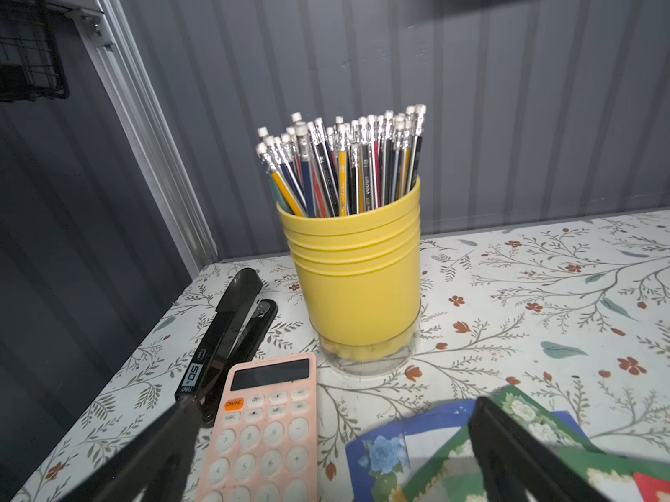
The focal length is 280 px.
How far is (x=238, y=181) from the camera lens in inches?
18.04

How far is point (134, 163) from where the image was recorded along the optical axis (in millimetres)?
405

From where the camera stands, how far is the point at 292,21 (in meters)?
0.356

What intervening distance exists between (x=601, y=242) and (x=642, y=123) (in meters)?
0.178

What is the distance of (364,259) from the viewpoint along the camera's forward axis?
7.53 inches

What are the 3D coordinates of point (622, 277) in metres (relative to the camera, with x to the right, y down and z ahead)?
(0.314, 0.027, 0.309)

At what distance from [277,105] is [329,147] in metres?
0.229

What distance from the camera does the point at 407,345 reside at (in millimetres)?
251

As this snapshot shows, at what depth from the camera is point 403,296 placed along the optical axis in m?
0.222

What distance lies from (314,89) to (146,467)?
0.414 metres

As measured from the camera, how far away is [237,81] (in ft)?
1.285

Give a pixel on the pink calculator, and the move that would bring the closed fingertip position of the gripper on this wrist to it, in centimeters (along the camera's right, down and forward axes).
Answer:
[266, 431], offset (-5.3, 8.2, 12.5)

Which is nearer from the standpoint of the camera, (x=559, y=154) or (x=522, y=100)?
(x=522, y=100)

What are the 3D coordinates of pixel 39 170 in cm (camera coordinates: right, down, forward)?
(-31.3, -8.0, 29.6)

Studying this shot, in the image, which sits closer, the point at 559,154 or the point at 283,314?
the point at 283,314

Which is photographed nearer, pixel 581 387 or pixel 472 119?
pixel 581 387

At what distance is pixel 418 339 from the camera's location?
270mm

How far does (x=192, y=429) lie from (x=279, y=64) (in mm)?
410
